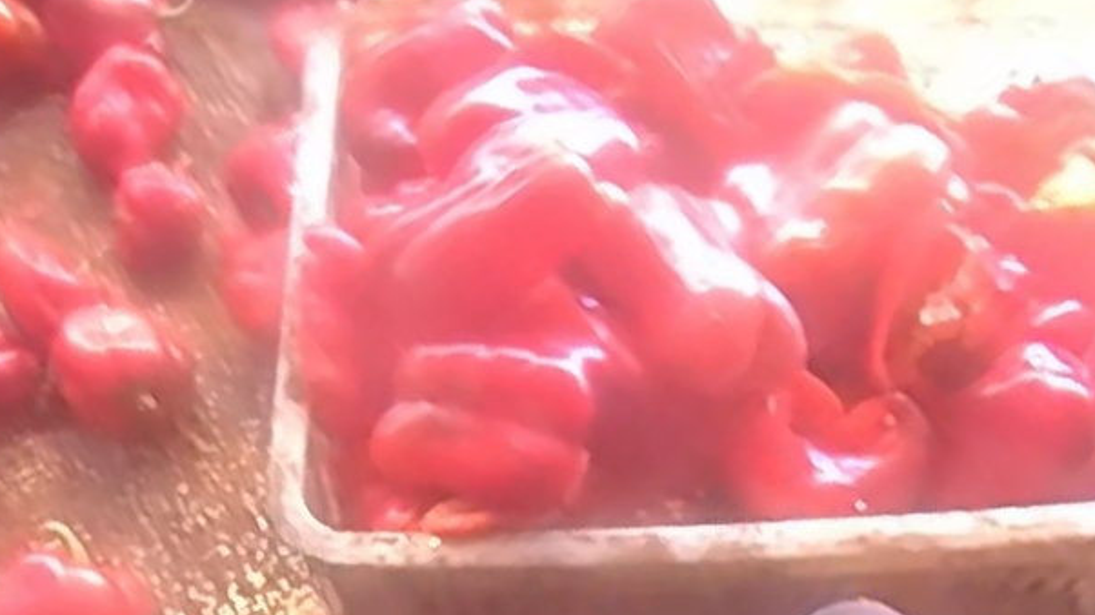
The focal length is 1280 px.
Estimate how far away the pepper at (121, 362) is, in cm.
89.2
